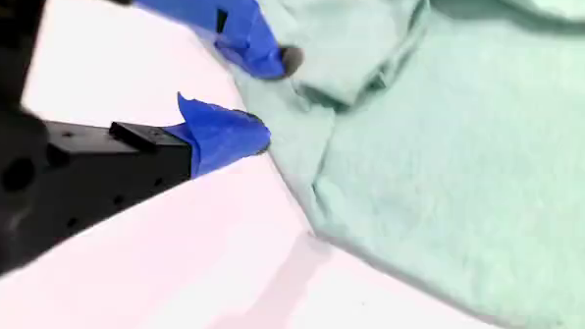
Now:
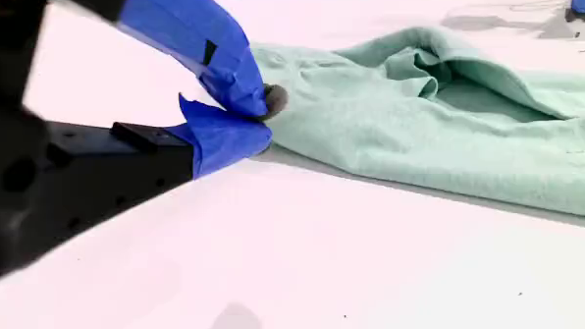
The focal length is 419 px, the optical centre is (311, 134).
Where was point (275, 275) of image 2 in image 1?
[295, 278]
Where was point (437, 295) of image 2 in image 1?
[448, 285]
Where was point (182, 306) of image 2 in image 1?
[218, 320]
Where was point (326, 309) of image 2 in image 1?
[345, 311]
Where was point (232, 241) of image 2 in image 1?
[250, 242]
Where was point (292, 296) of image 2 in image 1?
[313, 299]
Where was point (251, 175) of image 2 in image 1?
[256, 159]
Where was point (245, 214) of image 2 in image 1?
[258, 209]
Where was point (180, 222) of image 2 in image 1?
[200, 225]
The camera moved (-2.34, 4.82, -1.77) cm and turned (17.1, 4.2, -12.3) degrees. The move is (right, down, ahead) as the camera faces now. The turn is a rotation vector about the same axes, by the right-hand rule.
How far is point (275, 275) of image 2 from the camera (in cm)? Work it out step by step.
Same point in image 1: (295, 278)
Lens distortion: too large to triangulate
Estimated depth ≈ 16.3 cm
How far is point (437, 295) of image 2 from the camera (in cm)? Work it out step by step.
Same point in image 1: (448, 285)
Lens distortion: too large to triangulate
Estimated depth ≈ 14.7 cm
